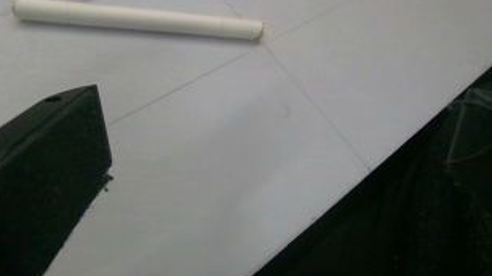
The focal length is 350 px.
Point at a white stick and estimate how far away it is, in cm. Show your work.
Pixel: (40, 10)
Edge pixels: (13, 7), (262, 32)
Size in pixels = √((262 - 13)² + (32 - 7)²) = 250 px
True size ≈ 14.5 cm
Distance from the camera = focal length · true size / size in pixels = 350 · 14.5 / 250 = 20.3 cm
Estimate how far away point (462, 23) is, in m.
0.293
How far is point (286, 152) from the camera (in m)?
0.203
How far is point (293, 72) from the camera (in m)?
0.229
